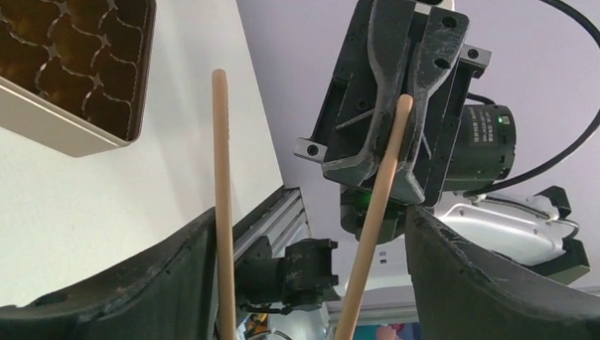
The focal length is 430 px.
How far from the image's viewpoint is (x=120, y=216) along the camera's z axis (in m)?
0.436

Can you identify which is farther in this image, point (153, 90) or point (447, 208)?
point (153, 90)

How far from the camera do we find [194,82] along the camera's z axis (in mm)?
605

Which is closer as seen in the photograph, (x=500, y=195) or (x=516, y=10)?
(x=500, y=195)

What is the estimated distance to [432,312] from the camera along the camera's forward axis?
0.109 metres

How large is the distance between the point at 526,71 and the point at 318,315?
0.617 metres

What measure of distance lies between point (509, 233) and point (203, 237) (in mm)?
351

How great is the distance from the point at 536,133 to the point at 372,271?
43.6 cm

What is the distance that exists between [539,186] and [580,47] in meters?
0.249

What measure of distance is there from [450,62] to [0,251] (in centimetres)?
33.4

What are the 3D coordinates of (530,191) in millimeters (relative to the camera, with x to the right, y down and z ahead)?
(427, 40, 766)

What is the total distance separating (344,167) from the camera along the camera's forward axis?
0.607 ft

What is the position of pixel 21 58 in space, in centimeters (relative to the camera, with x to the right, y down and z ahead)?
(-20.3, -8.2, 31.8)

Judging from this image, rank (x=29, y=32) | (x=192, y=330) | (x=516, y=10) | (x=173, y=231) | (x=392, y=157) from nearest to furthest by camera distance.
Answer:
(x=192, y=330) → (x=392, y=157) → (x=29, y=32) → (x=173, y=231) → (x=516, y=10)

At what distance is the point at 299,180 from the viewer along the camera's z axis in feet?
2.948

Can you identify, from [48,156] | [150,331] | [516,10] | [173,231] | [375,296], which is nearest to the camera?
[150,331]

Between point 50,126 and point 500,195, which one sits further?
point 500,195

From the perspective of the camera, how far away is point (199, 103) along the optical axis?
60.6 cm

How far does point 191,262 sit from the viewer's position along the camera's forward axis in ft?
0.348

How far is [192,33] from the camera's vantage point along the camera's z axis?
24.34 inches

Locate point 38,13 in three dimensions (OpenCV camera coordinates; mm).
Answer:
(-202, -121, 335)

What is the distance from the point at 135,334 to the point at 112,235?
0.382m

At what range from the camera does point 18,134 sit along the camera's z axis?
1.141 feet
